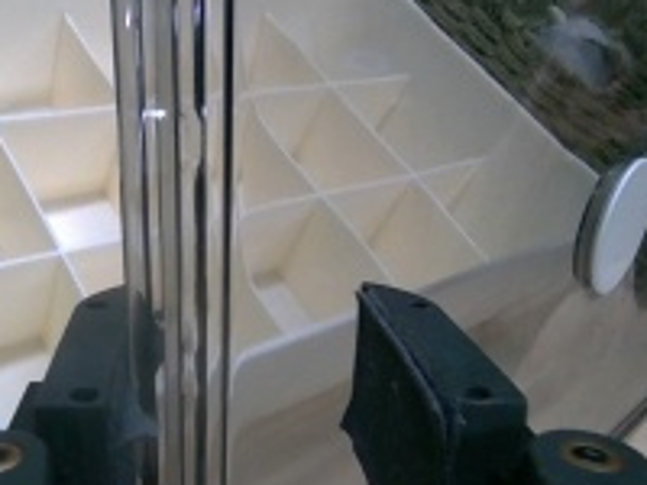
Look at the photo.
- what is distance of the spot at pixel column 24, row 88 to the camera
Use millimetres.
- 305 millimetres
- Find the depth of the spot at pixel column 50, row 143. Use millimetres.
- 259 millimetres
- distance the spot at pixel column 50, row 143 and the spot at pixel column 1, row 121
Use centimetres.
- 2.5 centimetres
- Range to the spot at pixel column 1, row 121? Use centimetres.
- 23.6 centimetres
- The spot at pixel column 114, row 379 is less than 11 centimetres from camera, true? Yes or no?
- yes
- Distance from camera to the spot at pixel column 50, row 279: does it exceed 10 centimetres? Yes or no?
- yes
